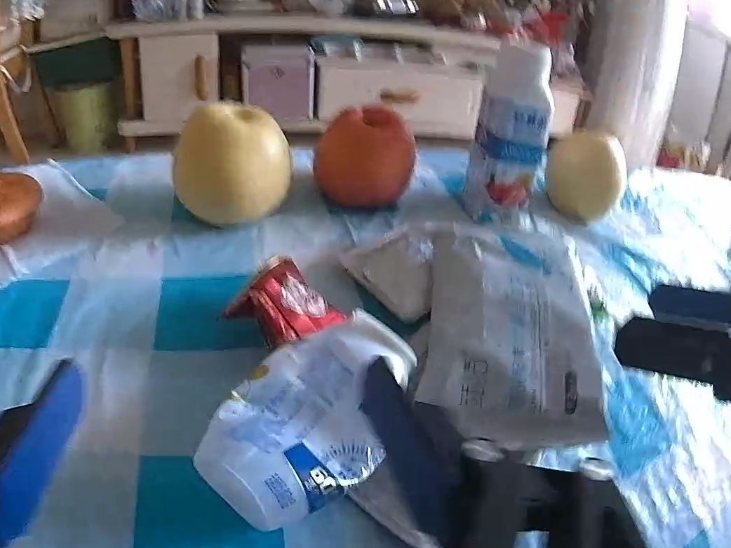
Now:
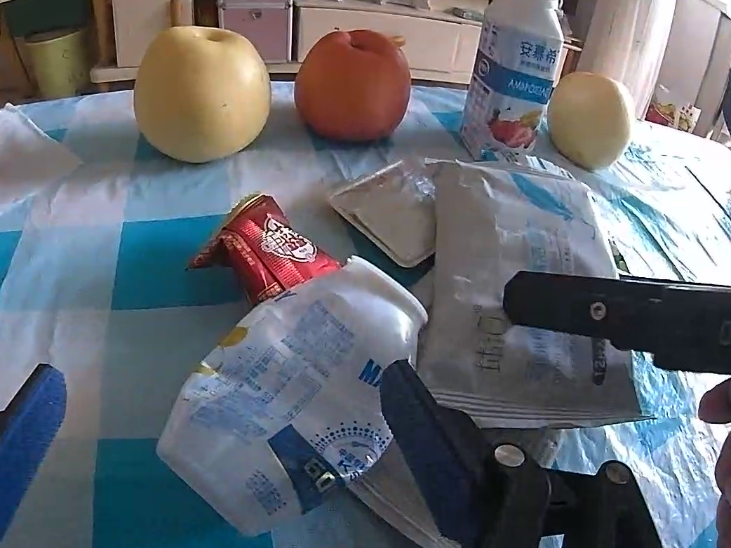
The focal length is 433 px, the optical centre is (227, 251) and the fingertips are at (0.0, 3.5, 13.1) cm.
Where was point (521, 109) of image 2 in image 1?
[515, 172]
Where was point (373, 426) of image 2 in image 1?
[368, 446]
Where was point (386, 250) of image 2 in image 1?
[389, 305]
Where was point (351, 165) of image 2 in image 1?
[360, 229]
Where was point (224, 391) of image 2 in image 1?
[250, 414]
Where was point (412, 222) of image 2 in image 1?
[413, 281]
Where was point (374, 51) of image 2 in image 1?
[384, 127]
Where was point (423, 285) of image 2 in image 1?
[420, 335]
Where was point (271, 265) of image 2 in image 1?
[289, 317]
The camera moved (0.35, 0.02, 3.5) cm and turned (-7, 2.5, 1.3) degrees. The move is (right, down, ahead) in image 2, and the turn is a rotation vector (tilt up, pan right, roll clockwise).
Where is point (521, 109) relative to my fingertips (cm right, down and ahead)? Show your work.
Same point in image 1: (515, 172)
Lens distortion: too large to triangulate
Depth by eye ≈ 22.2 cm
Right of the camera ≈ 19.1 cm
Down from the camera ≈ -9.2 cm
Offset = (right, down, depth) - fingertips = (19.1, -9.2, 22.2) - (0.0, 3.5, 13.1) = (19.1, -12.7, 9.1) cm
Between the fingers? no
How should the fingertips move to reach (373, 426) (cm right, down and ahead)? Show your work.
Same point in image 1: (368, 446)
Lens distortion: too large to triangulate
Depth by eye ≈ 11.2 cm
Right of the camera ≈ 4.2 cm
Down from the camera ≈ 5.0 cm
Offset = (right, down, depth) - fingertips = (4.2, 5.0, 11.2) - (0.0, 3.5, 13.1) = (4.2, 1.5, -1.9) cm
Between the fingers? maybe
